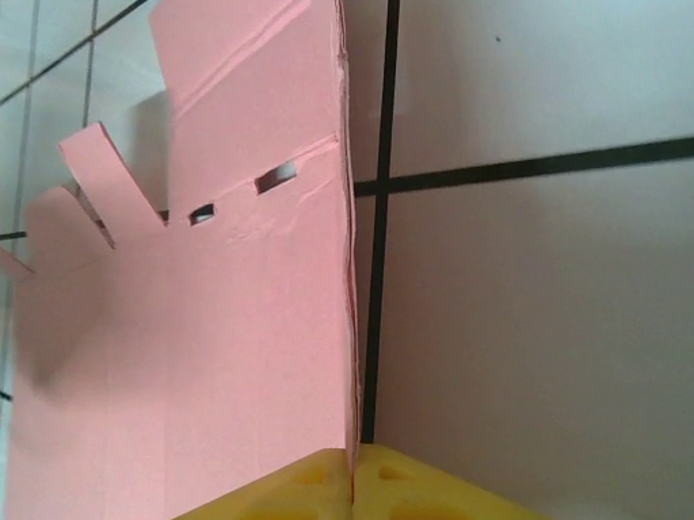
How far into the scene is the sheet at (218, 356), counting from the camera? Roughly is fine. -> 17 centimeters.
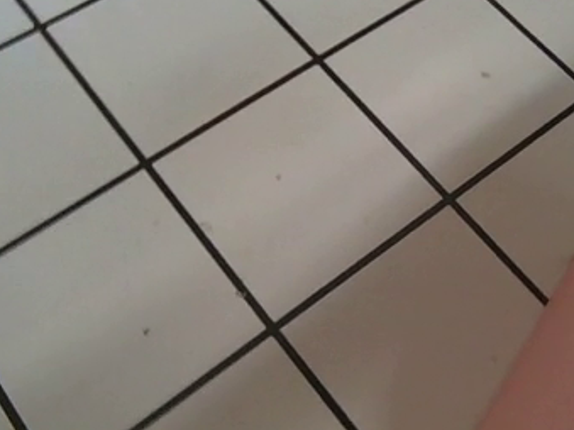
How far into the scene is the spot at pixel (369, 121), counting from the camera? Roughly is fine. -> 33 centimeters.
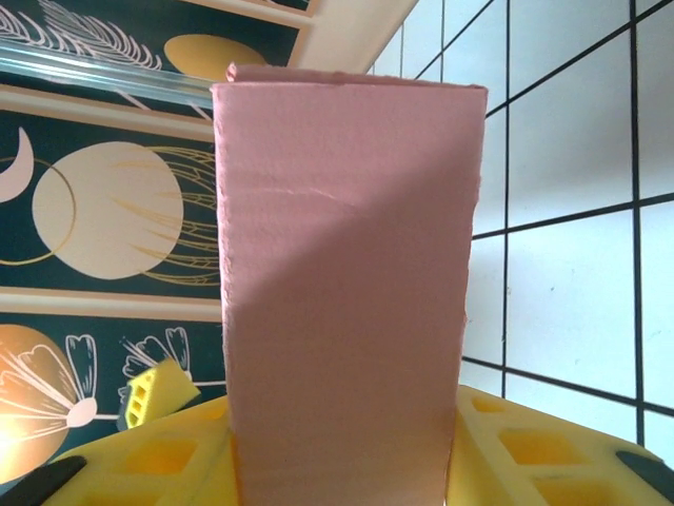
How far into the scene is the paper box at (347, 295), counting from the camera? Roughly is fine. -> 7 centimeters.
